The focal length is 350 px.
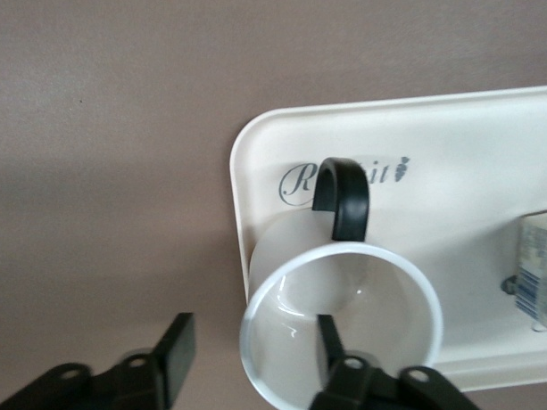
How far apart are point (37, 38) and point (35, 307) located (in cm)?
17.6

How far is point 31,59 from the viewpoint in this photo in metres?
0.20

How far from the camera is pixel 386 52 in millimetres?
212

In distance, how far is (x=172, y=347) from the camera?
0.13 m

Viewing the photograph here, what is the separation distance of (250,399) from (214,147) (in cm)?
19.6

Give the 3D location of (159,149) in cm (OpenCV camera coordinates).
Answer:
(-7.2, -3.5, 22.0)

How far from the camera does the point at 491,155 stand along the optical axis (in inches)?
8.96

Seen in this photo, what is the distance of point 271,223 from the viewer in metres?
0.23

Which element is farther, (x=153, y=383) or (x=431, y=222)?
(x=431, y=222)

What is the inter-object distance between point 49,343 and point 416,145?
291 mm

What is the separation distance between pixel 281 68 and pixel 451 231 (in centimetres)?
15.9

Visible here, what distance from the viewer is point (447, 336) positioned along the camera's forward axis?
0.850 feet

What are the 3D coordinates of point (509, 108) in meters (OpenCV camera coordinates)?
(0.152, -0.062, 0.221)

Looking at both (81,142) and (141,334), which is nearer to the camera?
(81,142)

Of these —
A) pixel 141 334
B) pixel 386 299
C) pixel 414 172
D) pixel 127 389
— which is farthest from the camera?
pixel 141 334

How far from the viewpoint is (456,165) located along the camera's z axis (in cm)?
22.8

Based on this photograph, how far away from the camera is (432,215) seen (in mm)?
235
